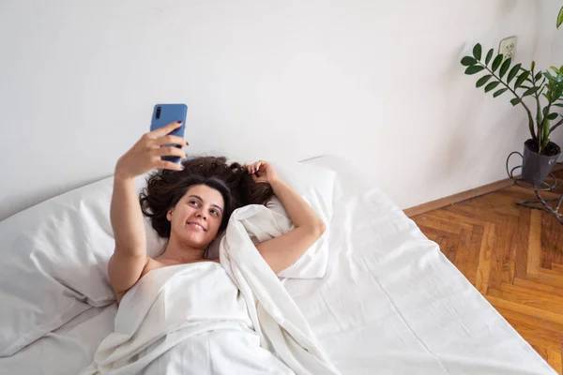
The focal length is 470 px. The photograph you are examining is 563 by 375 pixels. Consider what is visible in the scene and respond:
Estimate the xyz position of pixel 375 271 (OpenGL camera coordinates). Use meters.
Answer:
(0.26, -0.23, -1.30)

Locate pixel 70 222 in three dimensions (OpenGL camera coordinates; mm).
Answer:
(-539, -90, -1214)

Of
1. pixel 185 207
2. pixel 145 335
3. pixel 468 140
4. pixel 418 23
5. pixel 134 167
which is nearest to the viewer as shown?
pixel 134 167

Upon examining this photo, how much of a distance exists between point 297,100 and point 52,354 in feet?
3.31

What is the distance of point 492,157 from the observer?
7.11 ft

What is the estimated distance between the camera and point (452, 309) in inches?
46.3

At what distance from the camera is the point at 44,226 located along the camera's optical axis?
3.90ft

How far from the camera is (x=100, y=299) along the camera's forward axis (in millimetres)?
1178

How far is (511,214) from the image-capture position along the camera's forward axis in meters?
2.13

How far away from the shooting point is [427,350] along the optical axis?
109cm

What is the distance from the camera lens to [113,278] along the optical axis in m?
1.11

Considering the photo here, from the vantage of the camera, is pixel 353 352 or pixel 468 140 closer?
pixel 353 352

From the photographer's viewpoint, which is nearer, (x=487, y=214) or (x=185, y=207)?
(x=185, y=207)

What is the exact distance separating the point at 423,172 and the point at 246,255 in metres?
1.11

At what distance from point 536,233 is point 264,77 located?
1.37 metres

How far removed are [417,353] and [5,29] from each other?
121cm

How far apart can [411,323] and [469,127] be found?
1.12 meters

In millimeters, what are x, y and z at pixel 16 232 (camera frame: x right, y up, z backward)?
(-654, -112, -1170)

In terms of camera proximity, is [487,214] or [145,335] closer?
[145,335]

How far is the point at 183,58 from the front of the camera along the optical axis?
1324 millimetres

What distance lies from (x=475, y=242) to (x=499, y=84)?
0.65 m

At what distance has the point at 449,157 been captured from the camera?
2.05 meters

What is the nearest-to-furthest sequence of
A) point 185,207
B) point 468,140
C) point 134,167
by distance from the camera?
point 134,167, point 185,207, point 468,140
